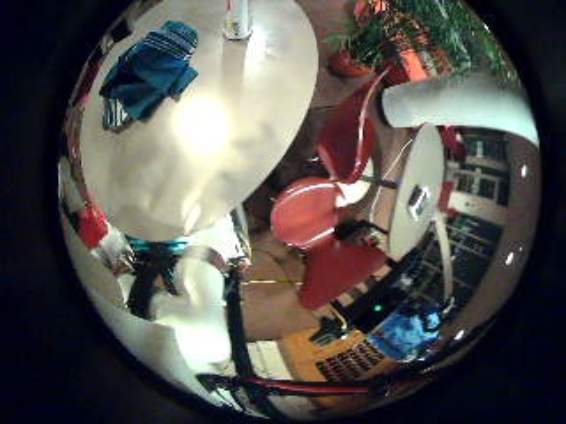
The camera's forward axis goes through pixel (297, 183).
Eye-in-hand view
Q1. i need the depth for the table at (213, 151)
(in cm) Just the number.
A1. 23.4

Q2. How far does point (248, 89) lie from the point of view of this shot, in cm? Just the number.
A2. 23.7

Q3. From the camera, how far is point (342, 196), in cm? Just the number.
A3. 83.0

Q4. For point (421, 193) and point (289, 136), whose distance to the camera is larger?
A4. point (421, 193)

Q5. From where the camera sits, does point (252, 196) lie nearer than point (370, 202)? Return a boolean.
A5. True

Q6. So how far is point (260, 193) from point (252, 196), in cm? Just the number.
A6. 7.5

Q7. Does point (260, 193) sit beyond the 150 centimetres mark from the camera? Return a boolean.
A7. False

